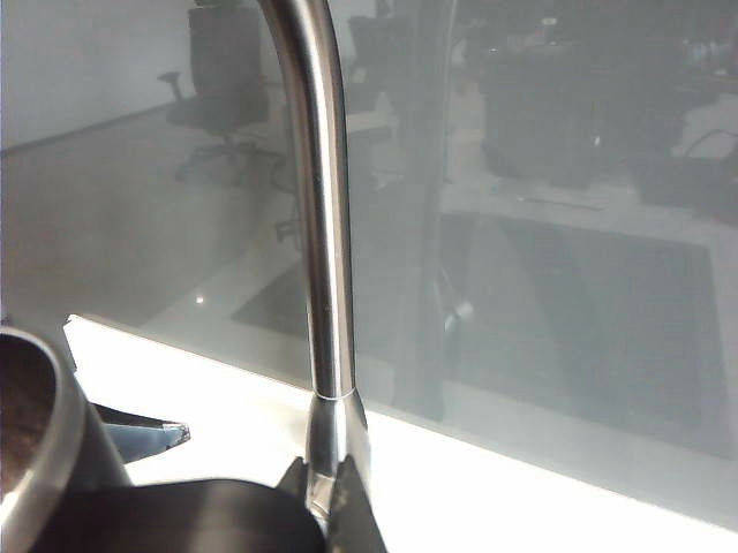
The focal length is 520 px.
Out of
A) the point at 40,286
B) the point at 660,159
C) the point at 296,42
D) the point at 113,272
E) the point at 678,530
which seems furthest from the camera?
the point at 40,286

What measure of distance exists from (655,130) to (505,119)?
66mm

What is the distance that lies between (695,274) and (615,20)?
0.125 metres

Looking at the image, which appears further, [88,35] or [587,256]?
[88,35]

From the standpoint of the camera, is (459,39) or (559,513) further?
(559,513)

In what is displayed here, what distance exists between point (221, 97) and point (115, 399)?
322mm

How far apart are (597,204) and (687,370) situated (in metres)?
0.104

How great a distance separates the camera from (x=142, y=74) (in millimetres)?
345

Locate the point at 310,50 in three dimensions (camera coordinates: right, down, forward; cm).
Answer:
(-2.5, -8.6, 20.1)

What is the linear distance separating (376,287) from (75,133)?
0.262m

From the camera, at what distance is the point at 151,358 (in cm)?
47.1

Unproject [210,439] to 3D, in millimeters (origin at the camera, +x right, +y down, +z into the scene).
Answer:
(-142, 142, 453)

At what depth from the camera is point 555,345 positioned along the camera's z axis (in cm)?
30.6

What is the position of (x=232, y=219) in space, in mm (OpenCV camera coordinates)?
(-101, -39, 371)

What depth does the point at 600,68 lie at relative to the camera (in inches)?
9.16

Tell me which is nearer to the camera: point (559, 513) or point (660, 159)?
point (660, 159)

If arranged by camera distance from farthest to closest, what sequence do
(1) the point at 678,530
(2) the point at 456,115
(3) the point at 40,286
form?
(3) the point at 40,286 > (1) the point at 678,530 > (2) the point at 456,115

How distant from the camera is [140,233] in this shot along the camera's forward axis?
0.421 meters

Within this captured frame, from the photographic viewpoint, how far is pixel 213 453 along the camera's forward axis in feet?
1.439

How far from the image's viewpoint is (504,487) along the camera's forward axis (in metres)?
0.356

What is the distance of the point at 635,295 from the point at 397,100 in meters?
0.161

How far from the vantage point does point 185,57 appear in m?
0.324

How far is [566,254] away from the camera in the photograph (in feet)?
0.911
